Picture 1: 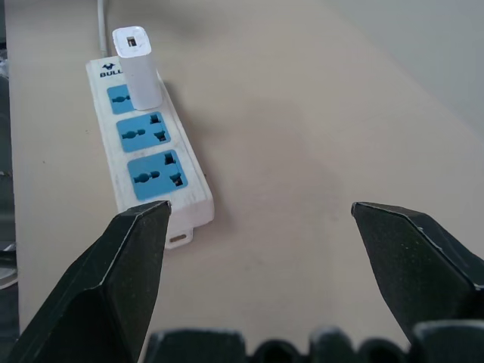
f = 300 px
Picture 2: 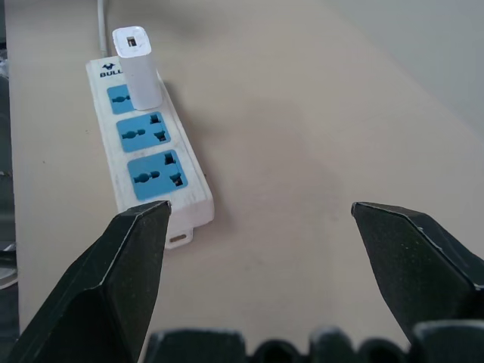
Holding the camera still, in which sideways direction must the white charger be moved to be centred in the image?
Right.
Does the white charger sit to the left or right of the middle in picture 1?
Left.
